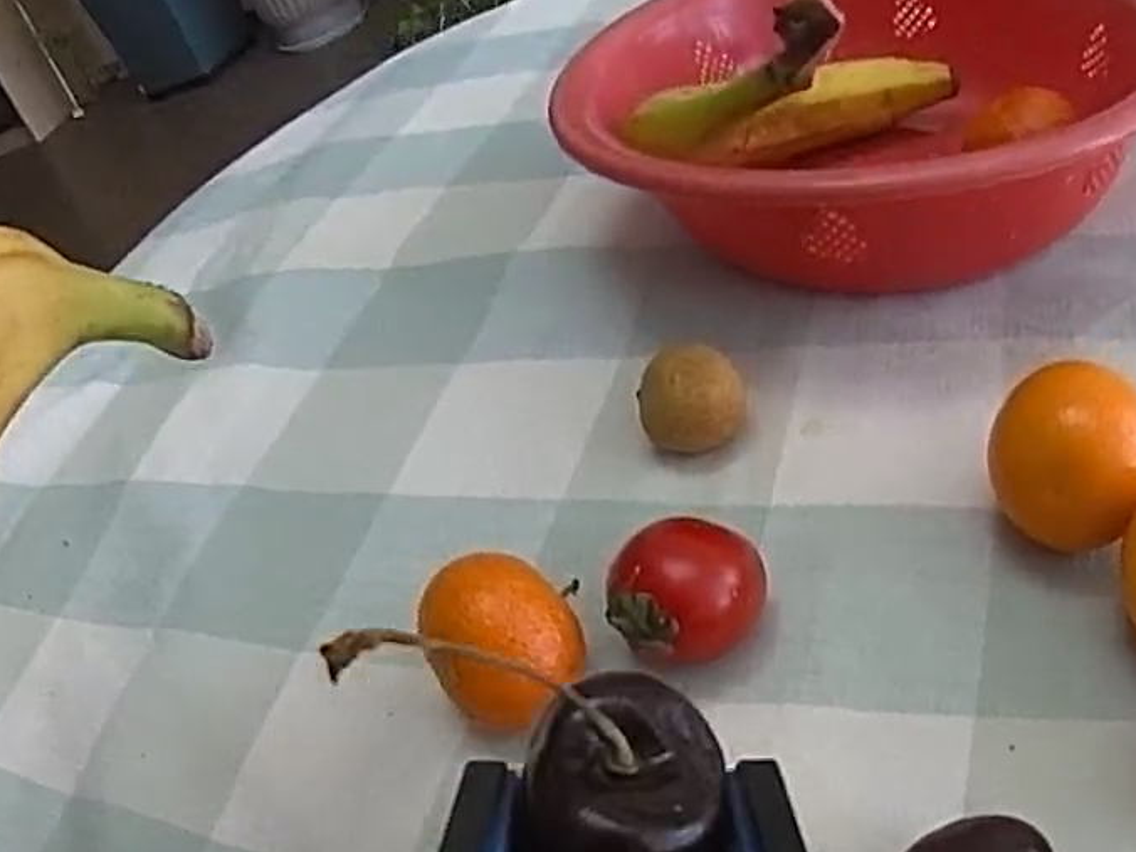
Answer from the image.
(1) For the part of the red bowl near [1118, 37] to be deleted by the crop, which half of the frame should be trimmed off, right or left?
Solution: right
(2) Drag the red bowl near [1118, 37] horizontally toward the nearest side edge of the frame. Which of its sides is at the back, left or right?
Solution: left
